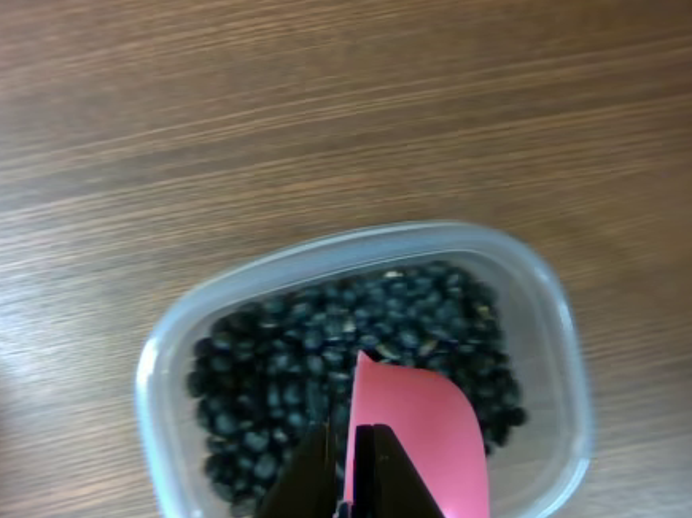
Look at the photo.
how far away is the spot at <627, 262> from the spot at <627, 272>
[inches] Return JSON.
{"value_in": 0.2}
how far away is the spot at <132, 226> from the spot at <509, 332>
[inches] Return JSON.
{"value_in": 7.3}
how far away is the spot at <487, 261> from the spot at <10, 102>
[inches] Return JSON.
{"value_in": 9.4}
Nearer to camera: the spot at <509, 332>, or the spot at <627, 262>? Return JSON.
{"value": "spot at <509, 332>"}
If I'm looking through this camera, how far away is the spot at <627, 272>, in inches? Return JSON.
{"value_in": 10.2}
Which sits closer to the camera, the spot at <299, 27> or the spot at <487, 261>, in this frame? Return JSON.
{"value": "spot at <487, 261>"}
